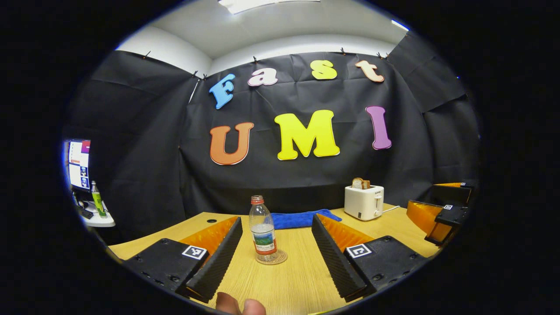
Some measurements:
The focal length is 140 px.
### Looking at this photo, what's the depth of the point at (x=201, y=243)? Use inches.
3.2 inches

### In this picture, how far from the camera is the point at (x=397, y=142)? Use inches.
24.4 inches

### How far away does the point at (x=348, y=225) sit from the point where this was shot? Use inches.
17.8 inches

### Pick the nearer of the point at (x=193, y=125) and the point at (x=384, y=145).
The point at (x=384, y=145)

